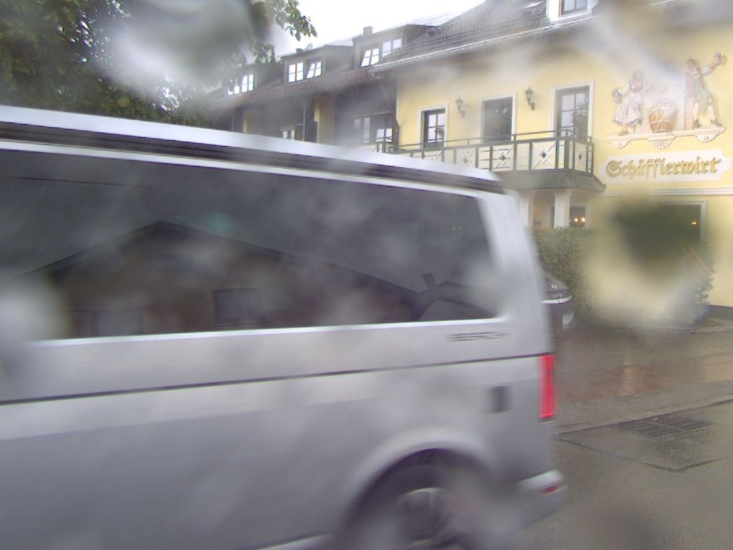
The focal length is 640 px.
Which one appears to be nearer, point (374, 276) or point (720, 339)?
point (374, 276)

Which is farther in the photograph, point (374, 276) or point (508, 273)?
point (508, 273)

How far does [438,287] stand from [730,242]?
43.6 ft

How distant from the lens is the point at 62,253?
2137 mm

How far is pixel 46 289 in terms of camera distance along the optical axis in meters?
2.18

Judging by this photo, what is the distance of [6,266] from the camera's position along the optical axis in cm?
204

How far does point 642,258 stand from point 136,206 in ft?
40.3

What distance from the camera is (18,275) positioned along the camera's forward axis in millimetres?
2069

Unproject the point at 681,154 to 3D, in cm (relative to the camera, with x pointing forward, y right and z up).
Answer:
(1409, 720, 263)

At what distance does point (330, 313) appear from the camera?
7.99 feet

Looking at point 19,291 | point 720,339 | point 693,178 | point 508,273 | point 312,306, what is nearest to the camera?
point 19,291

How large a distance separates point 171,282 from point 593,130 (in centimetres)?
1524

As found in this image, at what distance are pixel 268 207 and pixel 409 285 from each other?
63cm

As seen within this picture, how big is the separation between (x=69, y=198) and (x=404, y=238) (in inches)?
53.0

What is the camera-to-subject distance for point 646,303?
500 inches

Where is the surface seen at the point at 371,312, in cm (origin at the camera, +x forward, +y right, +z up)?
(253, 2, -14)

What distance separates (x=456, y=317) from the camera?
9.01ft

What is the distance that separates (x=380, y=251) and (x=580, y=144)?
1423 cm

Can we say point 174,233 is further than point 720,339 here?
No

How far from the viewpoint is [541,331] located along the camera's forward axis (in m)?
2.97

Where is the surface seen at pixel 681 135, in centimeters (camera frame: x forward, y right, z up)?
(1409, 721, 307)

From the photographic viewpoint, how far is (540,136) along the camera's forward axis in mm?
15125

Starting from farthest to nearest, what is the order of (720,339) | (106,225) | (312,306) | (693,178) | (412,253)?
(693,178) → (720,339) → (412,253) → (312,306) → (106,225)
